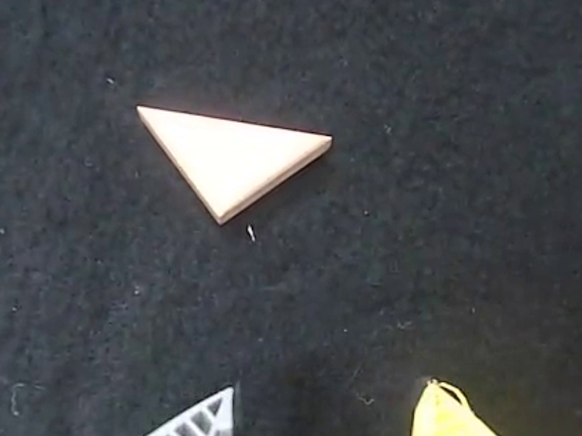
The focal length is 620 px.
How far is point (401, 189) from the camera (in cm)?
16.4
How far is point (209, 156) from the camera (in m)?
0.155
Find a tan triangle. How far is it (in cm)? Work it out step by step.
Pixel: (233, 156)
Opposite edges: (218, 223), (235, 121)
Span in the image = sqrt((235 - 218)**2 + (223 - 121)**2) = 103 px
Actual span ~ 2.7 cm
Depth = focal length * actual span / span in the image = 620 * 2.7 / 103 = 16.3 cm
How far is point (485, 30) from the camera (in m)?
0.171
